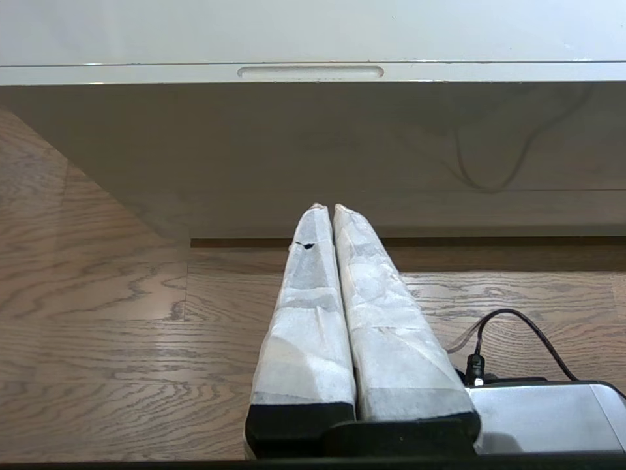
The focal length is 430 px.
[request] Looking at this photo, what's the depth of pixel (565, 434)? Use metres.
[reply] About 0.608 m
[request] Depth reading at pixel (543, 186)? Use metres.
[reply] About 0.575 m
[request] Which sits in front relative to the camera, pixel (489, 109) or pixel (339, 160)?
[reply] Pixel (489, 109)
